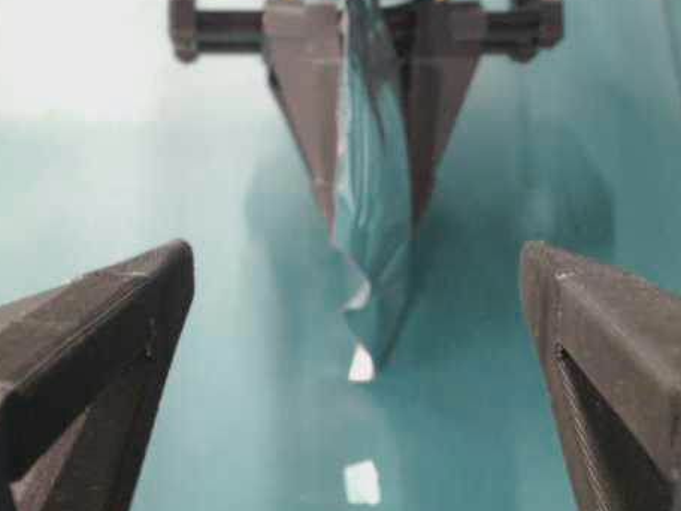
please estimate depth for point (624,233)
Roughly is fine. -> I'd say 43 cm.
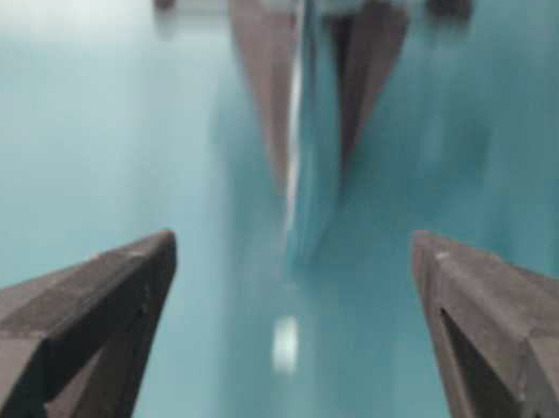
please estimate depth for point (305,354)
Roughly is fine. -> I'd say 39 cm.
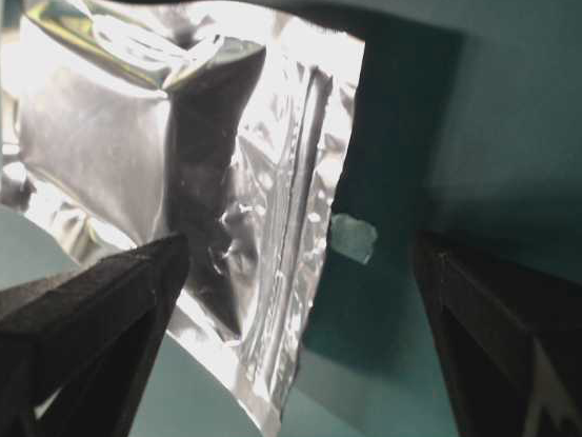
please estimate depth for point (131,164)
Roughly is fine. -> I'd say 23 cm.
